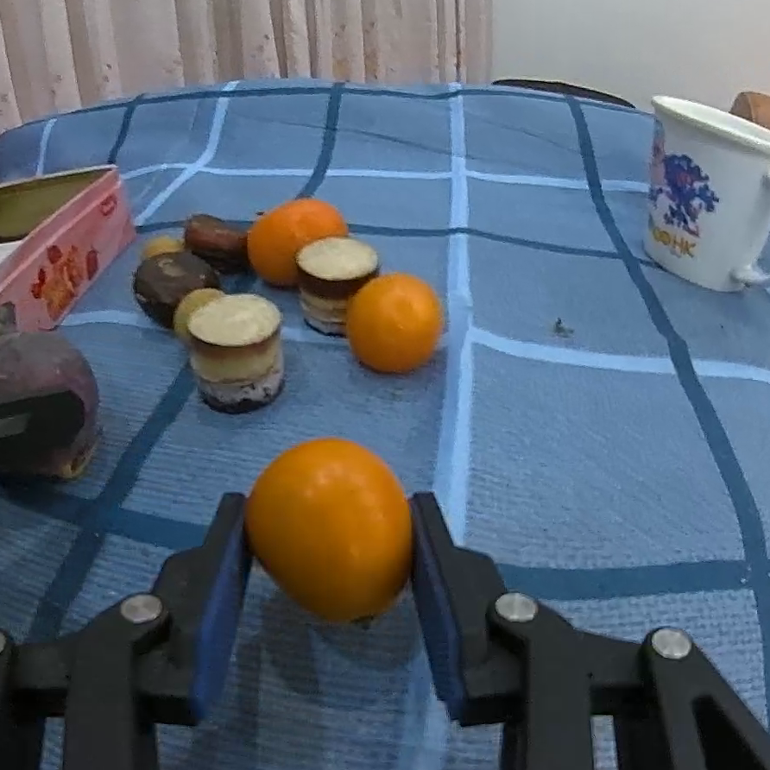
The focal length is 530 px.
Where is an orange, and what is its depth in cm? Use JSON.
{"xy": [328, 541], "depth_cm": 9.6}
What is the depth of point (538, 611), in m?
0.073
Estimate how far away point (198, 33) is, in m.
1.168
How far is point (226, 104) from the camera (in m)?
0.429
